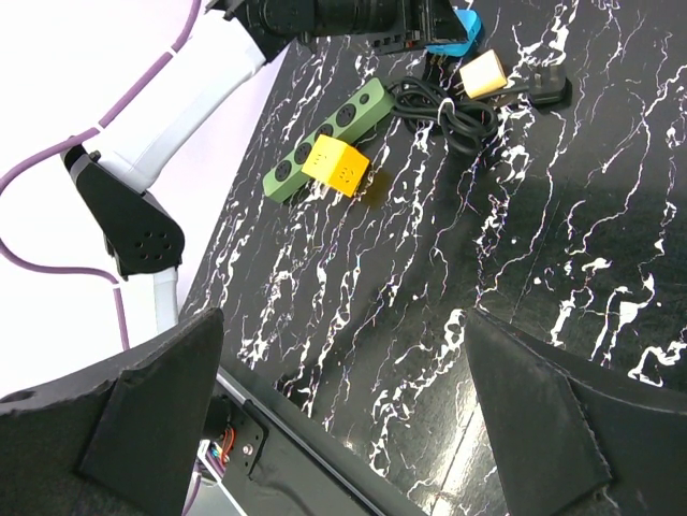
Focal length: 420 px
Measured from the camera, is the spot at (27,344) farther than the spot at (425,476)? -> Yep
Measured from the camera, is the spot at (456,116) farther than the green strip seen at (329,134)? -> Nope
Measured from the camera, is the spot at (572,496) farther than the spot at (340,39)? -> Nope
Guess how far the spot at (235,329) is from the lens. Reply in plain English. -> Maybe 27.1 inches.
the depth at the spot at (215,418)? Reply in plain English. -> I'd say 23.6 inches.
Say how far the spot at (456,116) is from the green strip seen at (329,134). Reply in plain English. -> roughly 8.0 inches
